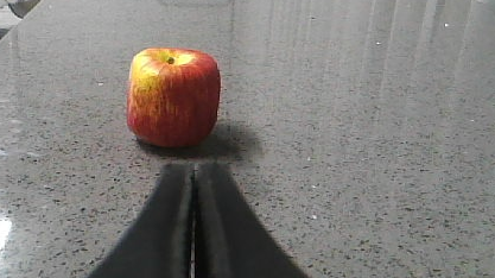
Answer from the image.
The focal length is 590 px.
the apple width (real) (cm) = 6.4
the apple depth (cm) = 39.6
